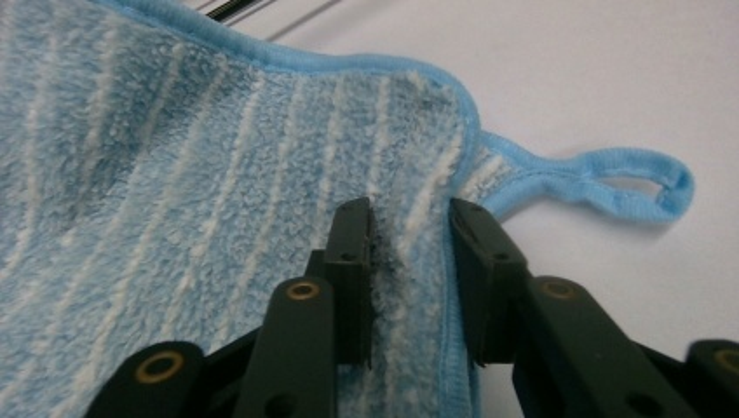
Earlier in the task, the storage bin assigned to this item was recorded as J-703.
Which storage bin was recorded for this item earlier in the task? The storage bin recorded for this item was J-703.
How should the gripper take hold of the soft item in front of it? Pinch a fold of fabric gently.
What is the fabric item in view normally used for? It is normally used for wiping or drying things.
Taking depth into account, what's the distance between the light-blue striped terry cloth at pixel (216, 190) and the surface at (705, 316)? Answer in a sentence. The straight-line distance between the light-blue striped terry cloth at pixel (216, 190) and the surface at (705, 316) is 140 mm.
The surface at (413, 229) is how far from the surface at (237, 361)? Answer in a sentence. Going straight from the surface at (237, 361) to the surface at (413, 229) covers 49 mm.
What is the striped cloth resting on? The striped cloth is resting on a plain whitish surface.
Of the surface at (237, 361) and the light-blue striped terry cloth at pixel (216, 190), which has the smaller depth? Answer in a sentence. Between the surface at (237, 361) and the light-blue striped terry cloth at pixel (216, 190), the lens is nearest to the surface at (237, 361).
